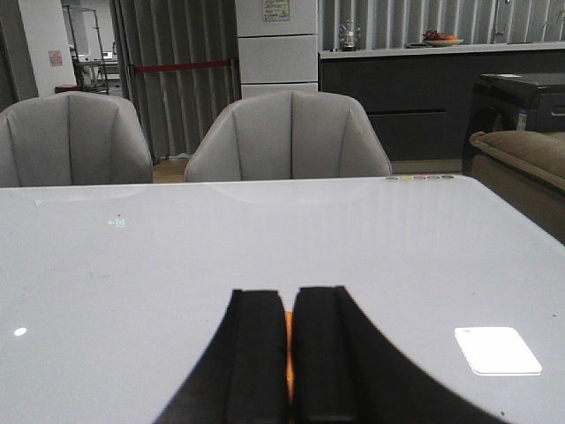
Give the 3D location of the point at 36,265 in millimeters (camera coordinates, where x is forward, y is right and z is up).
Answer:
(588, -326, -85)

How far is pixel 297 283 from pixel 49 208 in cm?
52.5

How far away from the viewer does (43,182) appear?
118.7 centimetres

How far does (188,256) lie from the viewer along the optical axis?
1.958ft

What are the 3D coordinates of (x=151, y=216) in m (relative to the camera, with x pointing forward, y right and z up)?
(0.742, -0.218, -0.025)

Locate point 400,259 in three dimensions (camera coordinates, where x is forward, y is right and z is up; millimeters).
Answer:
(572, 158, -75)

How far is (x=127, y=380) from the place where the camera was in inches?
14.97

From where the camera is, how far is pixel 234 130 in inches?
41.79

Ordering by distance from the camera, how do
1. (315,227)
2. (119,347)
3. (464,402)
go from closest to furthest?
(464,402)
(119,347)
(315,227)

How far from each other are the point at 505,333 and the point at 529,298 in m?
0.081

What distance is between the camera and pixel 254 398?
8.0 cm

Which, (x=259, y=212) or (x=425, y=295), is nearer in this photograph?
(x=425, y=295)

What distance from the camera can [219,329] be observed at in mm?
101

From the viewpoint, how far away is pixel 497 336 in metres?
0.419

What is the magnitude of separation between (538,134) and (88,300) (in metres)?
1.512

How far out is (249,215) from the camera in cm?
73.3

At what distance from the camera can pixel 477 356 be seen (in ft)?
1.296

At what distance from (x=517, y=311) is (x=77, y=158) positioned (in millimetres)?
1118

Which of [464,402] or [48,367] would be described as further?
[48,367]

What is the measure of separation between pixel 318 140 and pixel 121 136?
20.19 inches

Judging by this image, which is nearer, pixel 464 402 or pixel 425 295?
pixel 464 402

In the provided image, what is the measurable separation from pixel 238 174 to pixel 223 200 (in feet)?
0.878

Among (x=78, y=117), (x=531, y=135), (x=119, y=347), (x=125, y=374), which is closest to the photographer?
(x=125, y=374)
